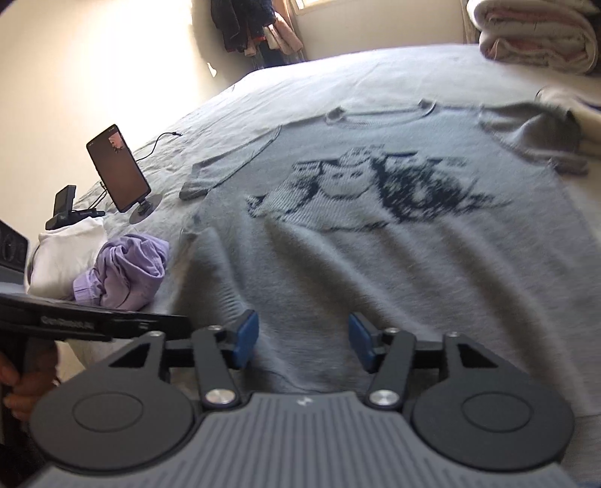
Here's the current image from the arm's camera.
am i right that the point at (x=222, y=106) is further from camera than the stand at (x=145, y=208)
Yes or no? yes
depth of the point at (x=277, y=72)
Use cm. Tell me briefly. The distance from the camera to the point at (x=277, y=72) is 135.4 cm.
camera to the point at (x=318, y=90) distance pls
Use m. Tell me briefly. In this image, the depth of the point at (x=318, y=90) is roughly 0.731 m.
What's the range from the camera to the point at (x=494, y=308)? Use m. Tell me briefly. The distance between the lens and the point at (x=494, y=308) is 0.149 m.
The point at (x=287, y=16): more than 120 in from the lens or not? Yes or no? no
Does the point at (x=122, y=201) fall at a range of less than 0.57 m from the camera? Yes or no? yes
